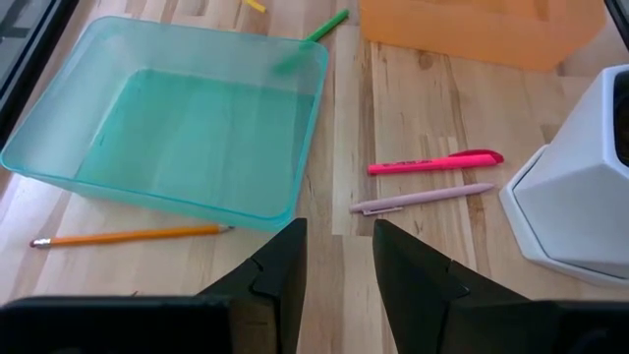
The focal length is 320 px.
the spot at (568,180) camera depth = 20.8 centimetres
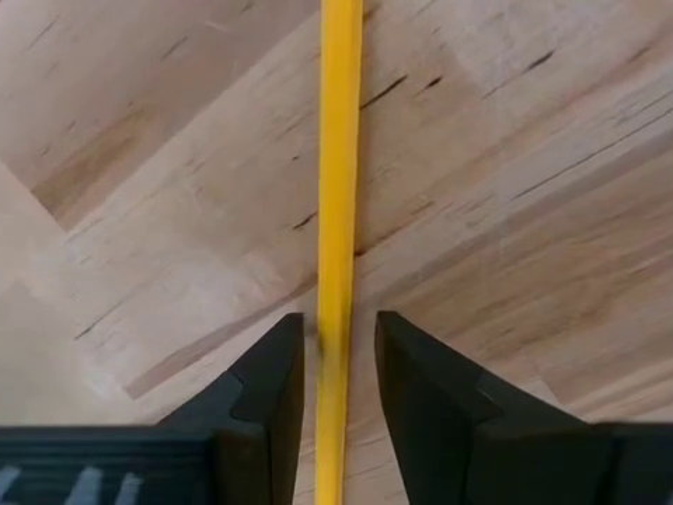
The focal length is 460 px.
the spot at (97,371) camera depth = 12.7 centimetres
